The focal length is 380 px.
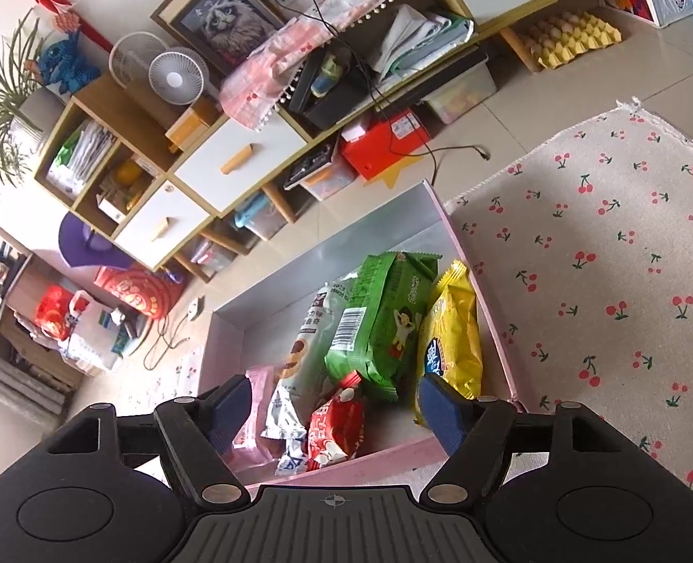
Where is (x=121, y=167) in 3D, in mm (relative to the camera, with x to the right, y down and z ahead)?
(-781, -403, 1136)

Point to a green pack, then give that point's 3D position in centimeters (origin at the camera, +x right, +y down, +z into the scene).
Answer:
(381, 315), at (2.2, 2.1, 23.8)

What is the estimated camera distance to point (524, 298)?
23.0 cm

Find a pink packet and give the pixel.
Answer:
[255,397]

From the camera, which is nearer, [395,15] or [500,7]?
[500,7]

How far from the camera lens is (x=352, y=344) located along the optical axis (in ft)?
0.77

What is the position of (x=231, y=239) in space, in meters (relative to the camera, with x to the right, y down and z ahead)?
(-0.391, -0.143, 1.274)

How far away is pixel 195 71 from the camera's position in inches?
35.40

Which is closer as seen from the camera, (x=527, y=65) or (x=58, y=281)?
(x=527, y=65)

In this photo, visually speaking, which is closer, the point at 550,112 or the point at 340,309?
the point at 340,309

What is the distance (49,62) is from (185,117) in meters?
0.60

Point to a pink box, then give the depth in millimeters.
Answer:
(492, 330), 185 millimeters

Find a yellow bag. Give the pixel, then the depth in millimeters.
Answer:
(454, 330), 201 millimeters

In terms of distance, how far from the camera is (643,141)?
21.1cm

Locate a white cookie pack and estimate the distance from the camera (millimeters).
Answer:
[301, 346], 276 millimeters

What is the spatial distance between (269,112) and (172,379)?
713 mm

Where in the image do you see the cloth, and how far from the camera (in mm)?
[619,268], 193 mm

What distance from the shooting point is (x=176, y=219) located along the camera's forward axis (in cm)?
112.6

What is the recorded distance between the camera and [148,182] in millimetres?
1143

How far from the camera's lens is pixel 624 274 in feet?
0.62

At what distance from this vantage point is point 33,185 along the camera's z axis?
1.18 metres

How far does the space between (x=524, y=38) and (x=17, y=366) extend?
3050 millimetres

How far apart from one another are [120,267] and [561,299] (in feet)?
4.80
